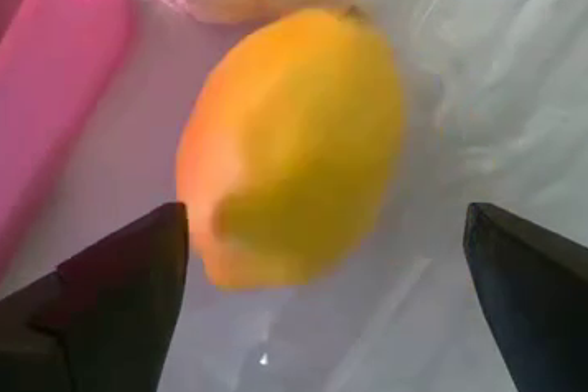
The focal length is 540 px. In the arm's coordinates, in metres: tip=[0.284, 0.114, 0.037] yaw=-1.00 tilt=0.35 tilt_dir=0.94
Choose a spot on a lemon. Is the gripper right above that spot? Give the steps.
Lemon: at (290, 150)
Spot straight below the gripper: (336, 222)
Gap right in the image ≈ -0.009 m
Gap up in the image ≈ 0.016 m
Image right, in the arm's axes = (cos(yaw), sin(yaw)) = (cos(-1.00), sin(-1.00)) = (0.540, -0.841)
Image up, in the arm's axes = (-sin(yaw), cos(yaw)) = (0.841, 0.540)
Move = gap right × image right + gap up × image up = -0.009 × (0.540, -0.841) + 0.016 × (0.841, 0.540) = (0.009, 0.016) m
Goal = tip + move = (0.284, 0.114) + (0.009, 0.016) = (0.293, 0.130) m
Distance to move = √(0.009² + 0.016²) = 0.018 m
Lined up (within 0.02 m)? 0.018 < 0.02, so yes
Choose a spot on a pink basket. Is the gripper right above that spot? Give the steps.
Pink basket: at (2, 119)
Spot straight below the gripper: (336, 222)
Gap right in the image ≈ -0.071 m
Gap up in the image ≈ 0.023 m
Image right, in the arm's axes = (cos(yaw), sin(yaw)) = (cos(-1.00), sin(-1.00)) = (0.540, -0.841)
Image up, in the arm's axes = (-sin(yaw), cos(yaw)) = (0.841, 0.540)
Move = gap right × image right + gap up × image up = -0.071 × (0.540, -0.841) + 0.023 × (0.841, 0.540) = (-0.019, 0.072) m
Goal = tip + move = (0.284, 0.114) + (-0.019, 0.072) = (0.265, 0.186) m
Distance to move = √((-0.019)² + 0.072²) = 0.074 m
Lined up (within 0.02 m)? 0.074 ≥ 0.02, so no
